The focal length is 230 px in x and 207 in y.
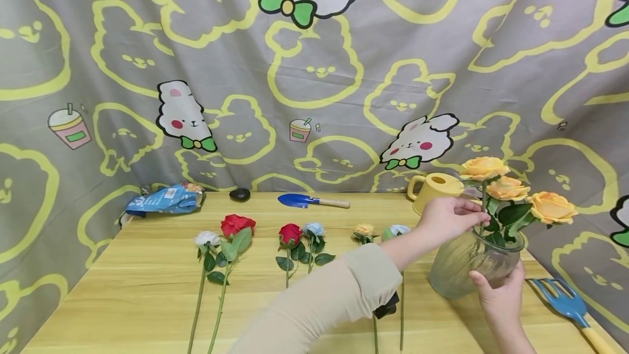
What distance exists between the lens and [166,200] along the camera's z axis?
1.917 feet

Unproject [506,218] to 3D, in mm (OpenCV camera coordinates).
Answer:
(298, 71, 355)

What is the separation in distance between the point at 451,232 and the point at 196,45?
0.55 meters

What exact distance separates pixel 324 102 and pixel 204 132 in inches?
12.03

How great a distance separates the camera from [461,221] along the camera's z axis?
318 mm

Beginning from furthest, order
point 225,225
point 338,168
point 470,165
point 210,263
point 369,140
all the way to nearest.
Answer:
point 338,168 → point 369,140 → point 225,225 → point 210,263 → point 470,165

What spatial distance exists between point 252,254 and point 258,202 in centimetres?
18.4

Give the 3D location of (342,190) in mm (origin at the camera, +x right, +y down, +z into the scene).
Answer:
(89, 43, 719)

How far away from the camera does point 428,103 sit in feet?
1.73

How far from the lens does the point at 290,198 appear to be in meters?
0.68

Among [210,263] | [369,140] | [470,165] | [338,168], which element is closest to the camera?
[470,165]

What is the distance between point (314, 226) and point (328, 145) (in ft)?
0.76

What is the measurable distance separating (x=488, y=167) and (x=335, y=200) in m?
0.41

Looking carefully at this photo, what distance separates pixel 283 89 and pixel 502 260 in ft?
1.72

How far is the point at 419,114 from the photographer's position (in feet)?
1.79

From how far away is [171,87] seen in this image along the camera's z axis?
49.6cm

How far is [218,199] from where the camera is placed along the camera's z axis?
2.170 feet

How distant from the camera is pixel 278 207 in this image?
648 millimetres

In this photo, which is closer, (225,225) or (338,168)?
(225,225)

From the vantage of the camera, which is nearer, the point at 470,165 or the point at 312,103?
the point at 470,165

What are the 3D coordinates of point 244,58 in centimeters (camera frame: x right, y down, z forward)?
(-14.3, -27.2, 46.8)

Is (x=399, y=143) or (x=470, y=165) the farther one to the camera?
(x=399, y=143)

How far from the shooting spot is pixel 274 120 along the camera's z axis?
56.3 centimetres
